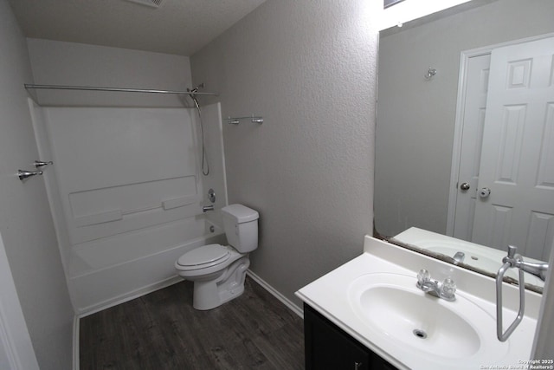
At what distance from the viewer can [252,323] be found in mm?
1999

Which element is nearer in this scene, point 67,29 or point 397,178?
point 397,178

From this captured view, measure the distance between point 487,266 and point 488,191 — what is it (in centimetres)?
30

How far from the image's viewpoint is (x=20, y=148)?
4.48ft

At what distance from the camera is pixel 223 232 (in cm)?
281

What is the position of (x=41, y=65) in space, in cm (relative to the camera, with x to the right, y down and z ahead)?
(-212, -108, 235)

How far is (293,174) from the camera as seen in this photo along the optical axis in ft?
6.13

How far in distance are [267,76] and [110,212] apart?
2.24m

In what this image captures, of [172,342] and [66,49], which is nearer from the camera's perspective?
[172,342]

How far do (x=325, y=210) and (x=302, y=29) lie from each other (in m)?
1.14

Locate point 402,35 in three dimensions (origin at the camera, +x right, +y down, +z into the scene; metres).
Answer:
(0.57, -0.67, 1.18)

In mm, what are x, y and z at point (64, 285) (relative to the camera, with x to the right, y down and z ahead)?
(-1564, 739, 1918)

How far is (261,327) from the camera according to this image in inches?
77.0

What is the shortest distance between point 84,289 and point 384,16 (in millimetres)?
2827

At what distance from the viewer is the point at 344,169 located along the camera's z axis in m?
1.51

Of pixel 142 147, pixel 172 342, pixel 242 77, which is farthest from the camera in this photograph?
pixel 142 147

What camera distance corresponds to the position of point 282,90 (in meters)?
1.83

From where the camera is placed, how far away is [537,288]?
93 centimetres

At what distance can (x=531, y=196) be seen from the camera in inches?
36.1

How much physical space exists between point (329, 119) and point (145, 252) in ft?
8.08

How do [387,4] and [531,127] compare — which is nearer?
[531,127]

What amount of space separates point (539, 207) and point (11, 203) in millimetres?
1951

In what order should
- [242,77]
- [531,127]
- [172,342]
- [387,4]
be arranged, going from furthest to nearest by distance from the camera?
[242,77] → [172,342] → [387,4] → [531,127]
